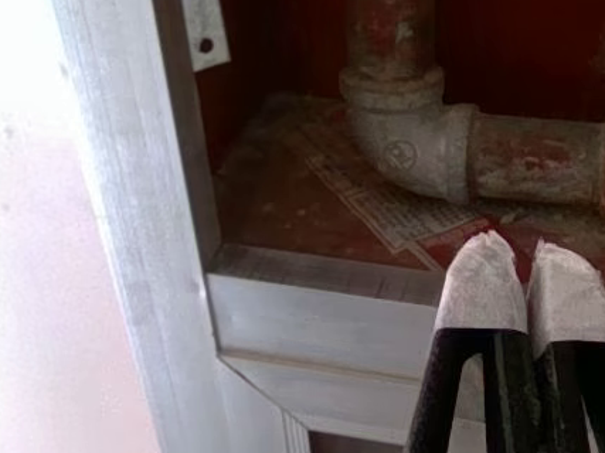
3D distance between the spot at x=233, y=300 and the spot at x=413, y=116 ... 0.100 meters
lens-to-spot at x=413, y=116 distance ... 0.365 meters
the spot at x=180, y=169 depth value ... 0.324 meters
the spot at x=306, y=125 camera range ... 0.462 meters
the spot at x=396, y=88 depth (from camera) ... 0.360 meters
